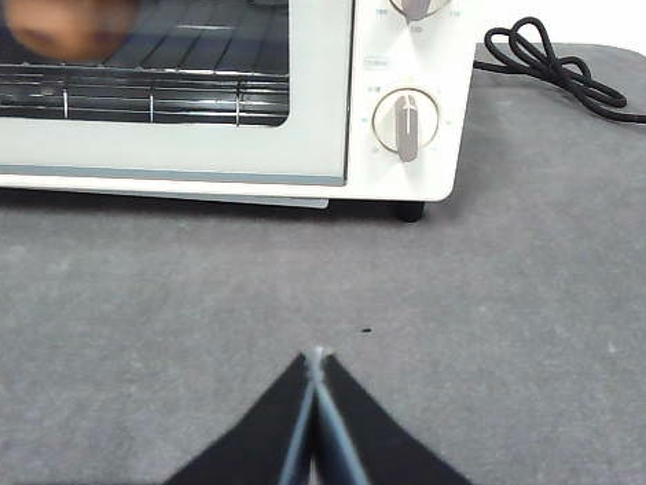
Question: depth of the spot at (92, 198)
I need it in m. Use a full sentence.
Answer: The spot at (92, 198) is at a depth of 0.418 m.

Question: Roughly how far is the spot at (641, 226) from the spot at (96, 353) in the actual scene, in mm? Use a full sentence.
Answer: The vector from the spot at (641, 226) to the spot at (96, 353) has a length of 352 mm.

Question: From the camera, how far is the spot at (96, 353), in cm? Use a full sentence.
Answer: Seen from the camera, the spot at (96, 353) lies at a depth of 29.9 cm.

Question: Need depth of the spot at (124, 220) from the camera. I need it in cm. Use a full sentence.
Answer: Along the camera's viewing axis, the spot at (124, 220) is 39.8 cm out.

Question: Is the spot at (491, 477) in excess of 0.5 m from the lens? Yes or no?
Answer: no

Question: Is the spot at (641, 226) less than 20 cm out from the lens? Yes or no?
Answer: no

